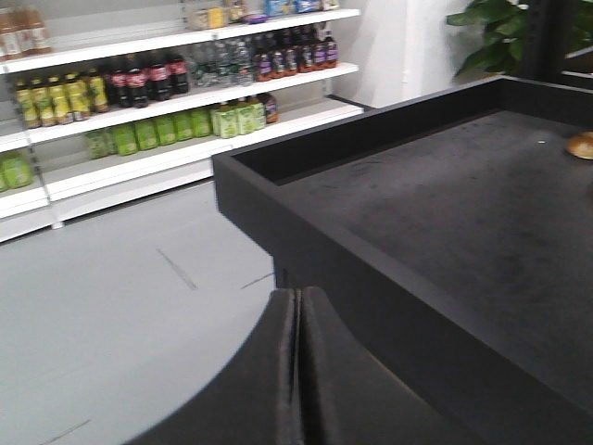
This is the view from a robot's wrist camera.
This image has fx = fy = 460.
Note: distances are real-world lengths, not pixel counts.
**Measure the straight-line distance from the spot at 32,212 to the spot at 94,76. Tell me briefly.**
My estimate is 2.3 feet.

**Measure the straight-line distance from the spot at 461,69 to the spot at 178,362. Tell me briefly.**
My estimate is 7.6 feet.

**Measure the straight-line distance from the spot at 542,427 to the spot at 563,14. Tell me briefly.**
My estimate is 3.1 feet.

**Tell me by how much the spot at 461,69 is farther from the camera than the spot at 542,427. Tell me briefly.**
8.0 feet, approximately.

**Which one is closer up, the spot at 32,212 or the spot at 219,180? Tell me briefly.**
Should be the spot at 219,180.

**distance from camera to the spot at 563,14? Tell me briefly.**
It's about 3.2 feet away.

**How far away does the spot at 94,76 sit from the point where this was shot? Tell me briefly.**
It's roughly 7.3 feet from the lens.

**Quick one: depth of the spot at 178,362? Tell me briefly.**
Roughly 4.5 feet.

